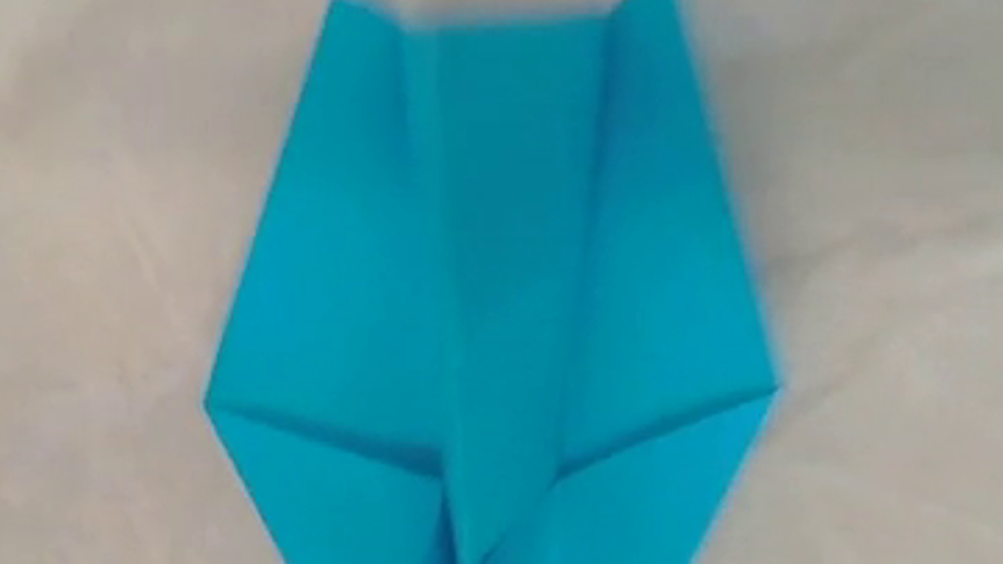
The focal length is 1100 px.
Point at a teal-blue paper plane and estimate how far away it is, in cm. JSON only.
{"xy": [490, 384], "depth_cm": 22.9}
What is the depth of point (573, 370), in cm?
22.7
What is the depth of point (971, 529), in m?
0.218
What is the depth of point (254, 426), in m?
0.249
